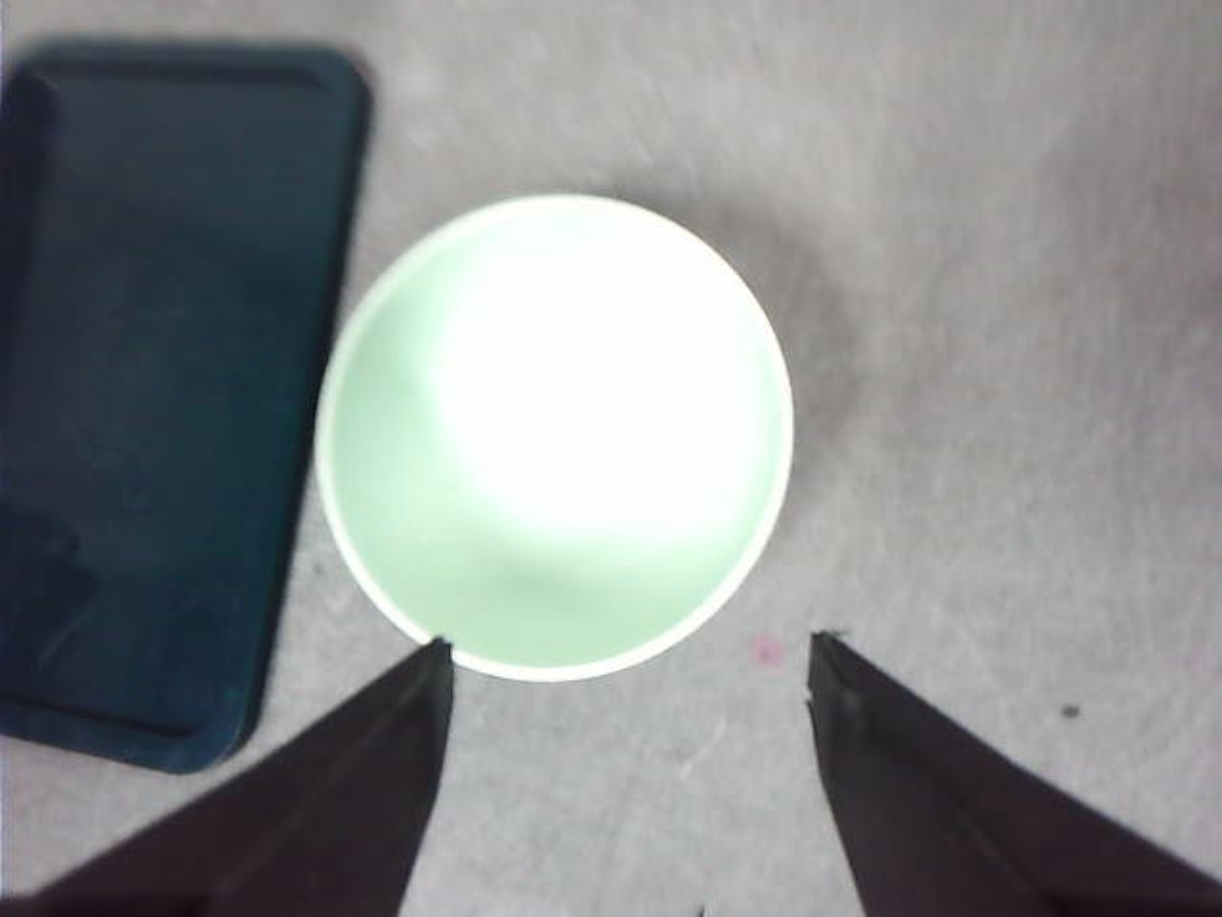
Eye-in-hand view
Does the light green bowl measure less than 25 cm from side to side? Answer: yes
